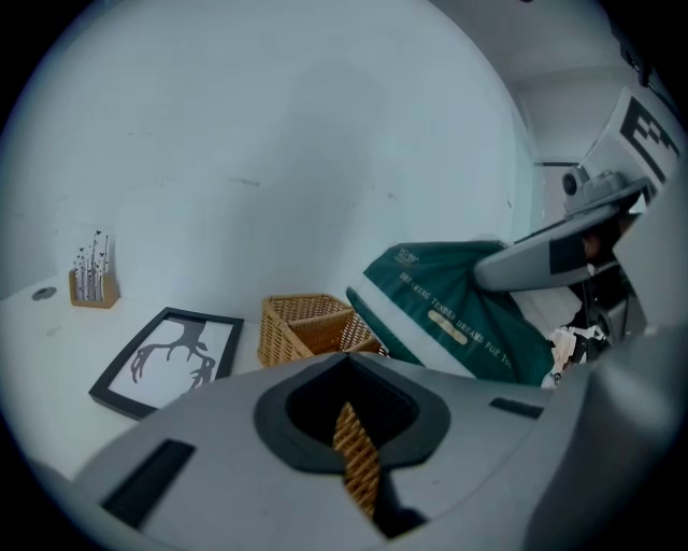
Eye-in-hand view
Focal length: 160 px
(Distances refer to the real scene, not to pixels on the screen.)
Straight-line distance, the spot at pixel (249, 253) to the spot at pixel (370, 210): 24 cm.
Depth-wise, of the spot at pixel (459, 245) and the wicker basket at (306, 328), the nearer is the spot at pixel (459, 245).
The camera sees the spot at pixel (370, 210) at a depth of 31 cm.
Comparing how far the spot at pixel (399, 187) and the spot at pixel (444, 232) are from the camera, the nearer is the spot at pixel (399, 187).
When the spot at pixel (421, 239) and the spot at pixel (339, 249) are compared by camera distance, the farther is the spot at pixel (421, 239).
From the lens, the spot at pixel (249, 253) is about 25 cm away.
